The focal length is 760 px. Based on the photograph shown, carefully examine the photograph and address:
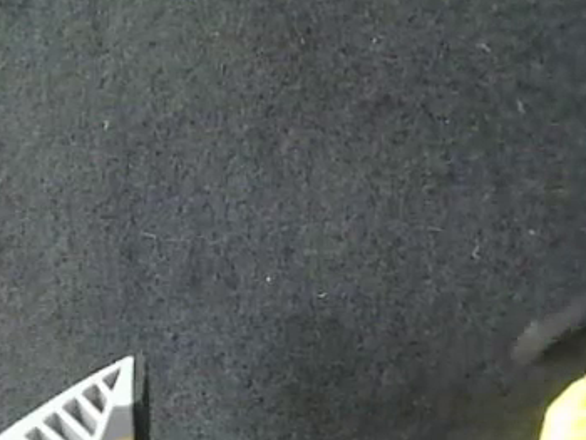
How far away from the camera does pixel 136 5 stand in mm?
189

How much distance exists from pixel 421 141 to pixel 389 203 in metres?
0.015

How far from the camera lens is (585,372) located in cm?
14.7

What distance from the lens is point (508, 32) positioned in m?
0.169

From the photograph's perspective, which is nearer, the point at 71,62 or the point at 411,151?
the point at 411,151

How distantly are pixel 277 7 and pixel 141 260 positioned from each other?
67 mm

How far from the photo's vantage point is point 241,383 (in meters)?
0.158

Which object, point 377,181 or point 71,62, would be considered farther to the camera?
point 71,62

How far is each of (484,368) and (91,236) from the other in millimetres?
89

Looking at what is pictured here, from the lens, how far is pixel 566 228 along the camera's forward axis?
15.5cm

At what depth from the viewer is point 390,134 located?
16.7 centimetres

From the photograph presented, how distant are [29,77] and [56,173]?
0.094 feet

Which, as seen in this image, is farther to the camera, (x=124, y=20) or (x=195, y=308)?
(x=124, y=20)

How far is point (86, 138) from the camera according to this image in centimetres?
18.1

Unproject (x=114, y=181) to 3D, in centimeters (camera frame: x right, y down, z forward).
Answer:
(-4.2, -0.9, 17.6)

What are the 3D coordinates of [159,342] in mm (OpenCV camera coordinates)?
(-29, 27, 163)

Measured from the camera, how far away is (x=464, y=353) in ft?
0.498

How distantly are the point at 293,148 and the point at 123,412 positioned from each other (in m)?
0.081

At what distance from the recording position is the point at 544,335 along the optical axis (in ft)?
0.493

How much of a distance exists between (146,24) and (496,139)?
0.086 m

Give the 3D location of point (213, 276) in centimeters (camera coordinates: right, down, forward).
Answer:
(-1.7, 1.2, 16.5)
